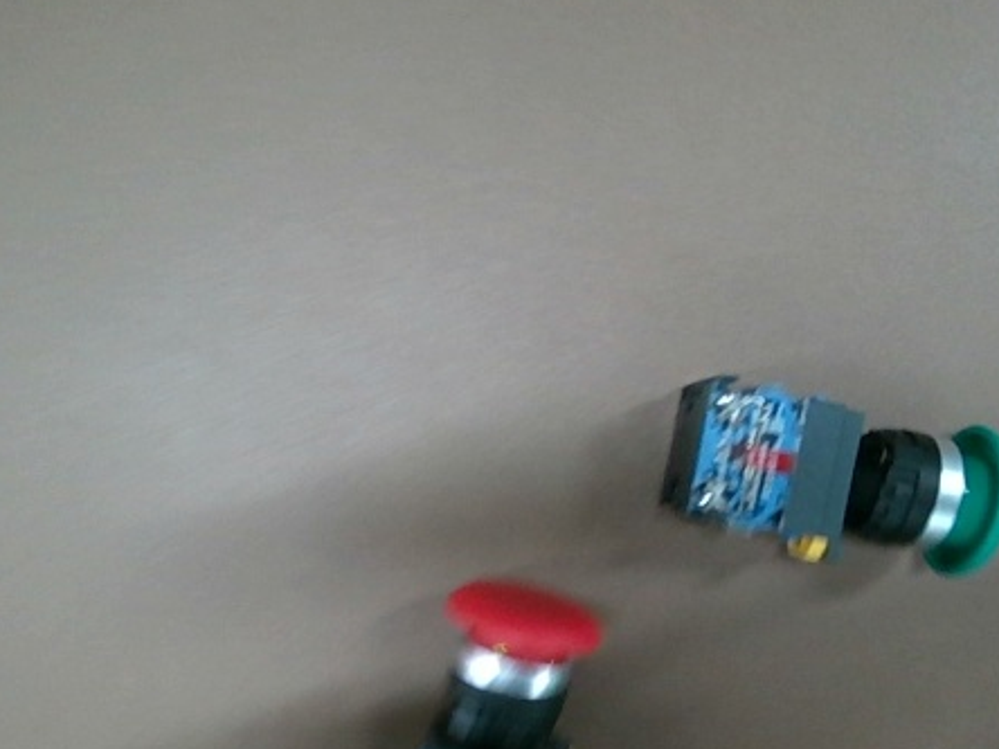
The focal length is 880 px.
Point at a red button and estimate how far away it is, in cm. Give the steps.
Pixel: (525, 621)
Opposite edges: (451, 597), (598, 646)
Apparent span = √((598 − 451)² + (646 − 597)²) = 155 px
Physical span ≈ 3.8 cm
Depth = focal length × physical span / apparent span = 880 × 3.8 / 155 = 21.6 cm
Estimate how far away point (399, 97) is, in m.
0.223
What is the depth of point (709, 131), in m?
0.229
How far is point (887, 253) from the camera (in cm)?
23.4
